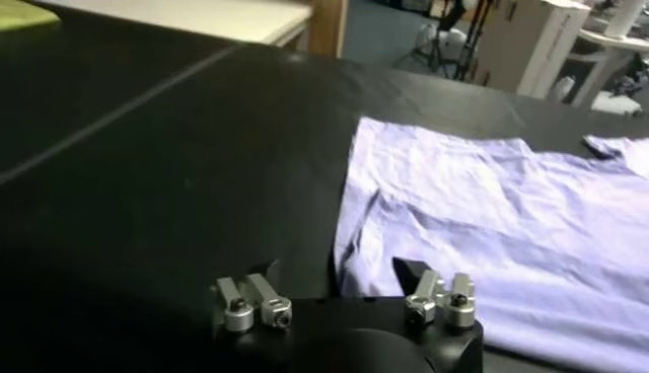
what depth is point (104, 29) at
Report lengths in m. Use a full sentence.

The estimated depth of point (104, 29) from the camera is 0.639 m.

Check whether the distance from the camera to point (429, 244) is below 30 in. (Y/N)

Y.

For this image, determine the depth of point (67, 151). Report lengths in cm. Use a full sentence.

The depth of point (67, 151) is 33.7 cm.

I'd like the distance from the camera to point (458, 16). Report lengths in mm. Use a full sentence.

The distance from the camera to point (458, 16) is 3441 mm.

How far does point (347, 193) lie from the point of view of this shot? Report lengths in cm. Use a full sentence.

Point (347, 193) is at a depth of 33.0 cm.

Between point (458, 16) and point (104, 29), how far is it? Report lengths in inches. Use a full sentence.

The vector from point (104, 29) to point (458, 16) has a length of 143.8 in.

